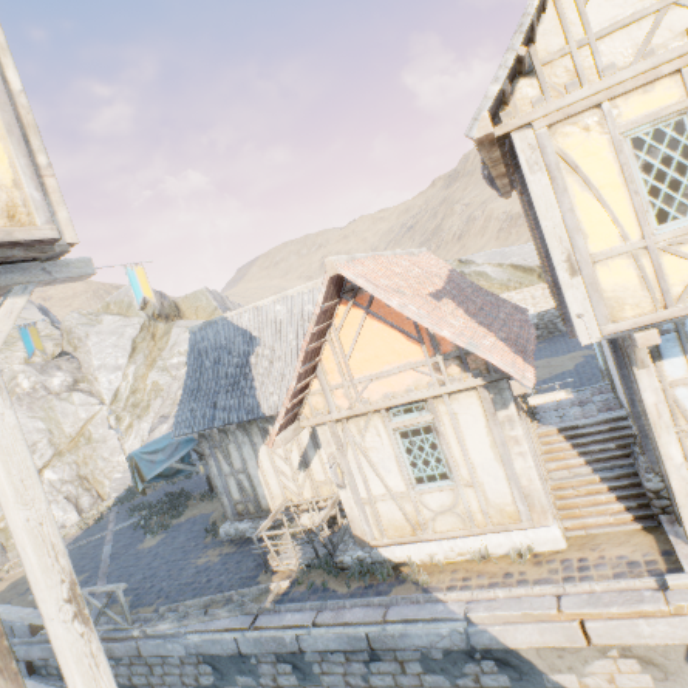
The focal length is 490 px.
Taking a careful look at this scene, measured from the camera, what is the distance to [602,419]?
1082 cm

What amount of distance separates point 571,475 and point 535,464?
135cm

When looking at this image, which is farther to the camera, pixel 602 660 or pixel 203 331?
pixel 203 331

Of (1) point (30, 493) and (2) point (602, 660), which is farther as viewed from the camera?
(2) point (602, 660)

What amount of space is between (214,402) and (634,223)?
11.5 meters

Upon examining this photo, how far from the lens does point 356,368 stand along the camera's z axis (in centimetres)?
999

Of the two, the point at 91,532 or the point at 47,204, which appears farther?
the point at 91,532

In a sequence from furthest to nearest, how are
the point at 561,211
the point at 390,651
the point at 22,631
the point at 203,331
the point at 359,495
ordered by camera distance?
the point at 203,331 → the point at 22,631 → the point at 359,495 → the point at 390,651 → the point at 561,211

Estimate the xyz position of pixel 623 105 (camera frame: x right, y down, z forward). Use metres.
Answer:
(3.48, -2.98, 6.21)

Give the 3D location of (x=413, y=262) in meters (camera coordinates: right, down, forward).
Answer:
(1.86, -2.25, 13.41)

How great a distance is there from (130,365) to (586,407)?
31.6 meters

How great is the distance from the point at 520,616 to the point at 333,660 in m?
3.65

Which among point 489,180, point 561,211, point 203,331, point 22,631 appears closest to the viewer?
point 561,211

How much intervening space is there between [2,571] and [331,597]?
16401mm

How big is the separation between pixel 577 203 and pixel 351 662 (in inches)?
339

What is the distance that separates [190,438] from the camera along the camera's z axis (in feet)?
51.2

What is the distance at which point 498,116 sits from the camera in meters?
6.65

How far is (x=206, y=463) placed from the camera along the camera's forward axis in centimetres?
1536

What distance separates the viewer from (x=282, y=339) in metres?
14.6

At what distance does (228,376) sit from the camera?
14957 mm

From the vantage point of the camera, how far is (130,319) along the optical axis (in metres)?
37.4

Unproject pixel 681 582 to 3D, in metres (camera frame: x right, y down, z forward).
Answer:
(4.77, 3.36, 7.39)

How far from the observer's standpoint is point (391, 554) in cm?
1057
